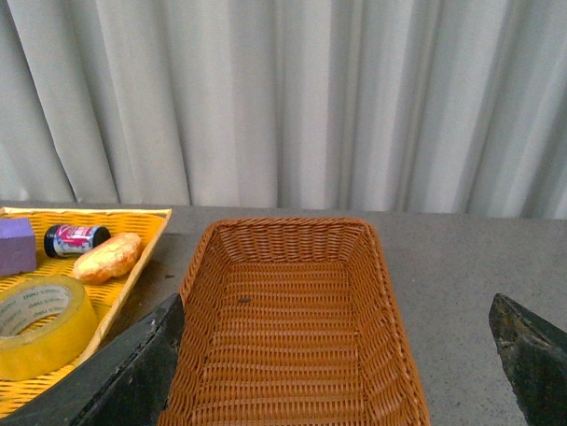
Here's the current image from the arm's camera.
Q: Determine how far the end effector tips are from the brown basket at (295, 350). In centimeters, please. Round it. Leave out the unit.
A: 33
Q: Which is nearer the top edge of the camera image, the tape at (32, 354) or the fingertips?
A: the fingertips
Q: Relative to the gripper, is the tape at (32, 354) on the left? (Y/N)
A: Y
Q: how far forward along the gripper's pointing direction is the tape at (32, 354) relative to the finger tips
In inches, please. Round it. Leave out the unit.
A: 7
